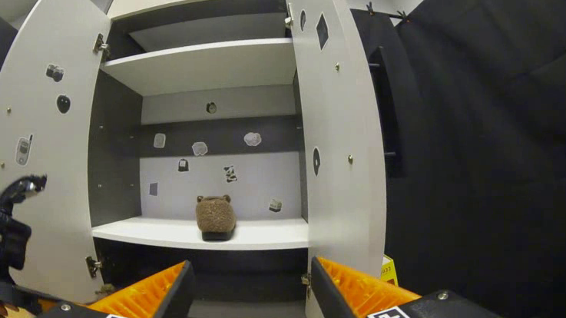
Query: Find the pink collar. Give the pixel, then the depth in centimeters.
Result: Pink collar not visible
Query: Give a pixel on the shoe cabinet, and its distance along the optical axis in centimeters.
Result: (207, 56), 55.6 centimeters
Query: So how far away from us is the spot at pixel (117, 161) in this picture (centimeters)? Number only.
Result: 59.5
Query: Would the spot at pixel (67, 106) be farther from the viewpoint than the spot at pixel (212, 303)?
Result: No
